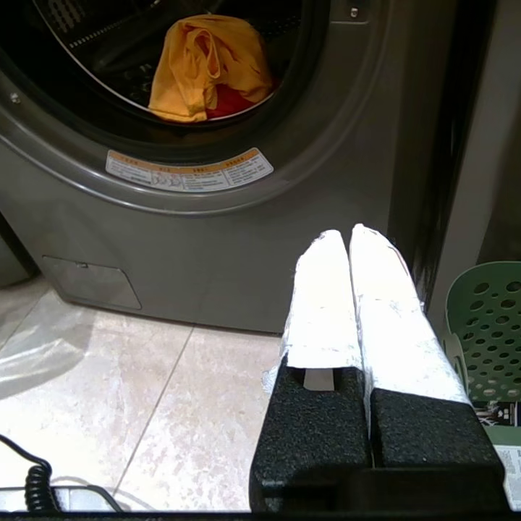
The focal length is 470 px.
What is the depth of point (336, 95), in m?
0.522
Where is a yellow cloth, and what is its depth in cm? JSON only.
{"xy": [211, 51], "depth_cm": 64.3}
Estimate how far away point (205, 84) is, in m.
0.660
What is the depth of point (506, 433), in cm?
71.5
